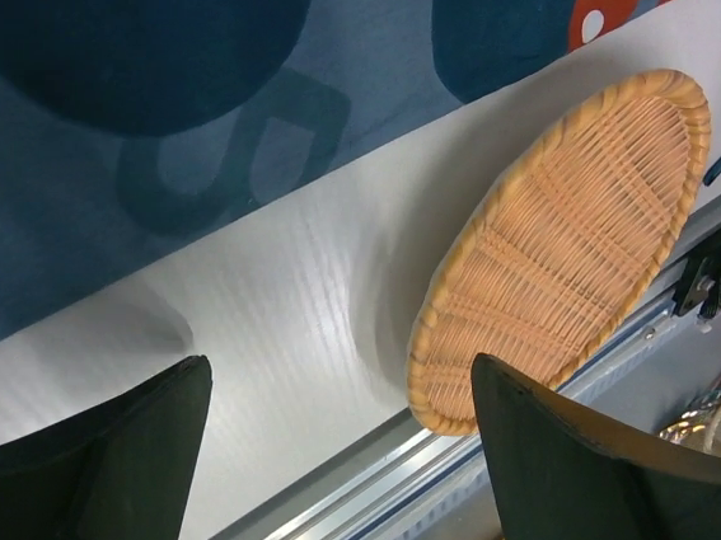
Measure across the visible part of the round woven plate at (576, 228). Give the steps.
Physical size ~ 16.8 cm
Opposite edges: (434, 431), (683, 75)
Apparent size = sqrt((683 - 434)**2 + (431 - 75)**2) = 434 px
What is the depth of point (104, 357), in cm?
13.4
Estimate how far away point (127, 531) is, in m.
0.095
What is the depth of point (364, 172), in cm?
14.7
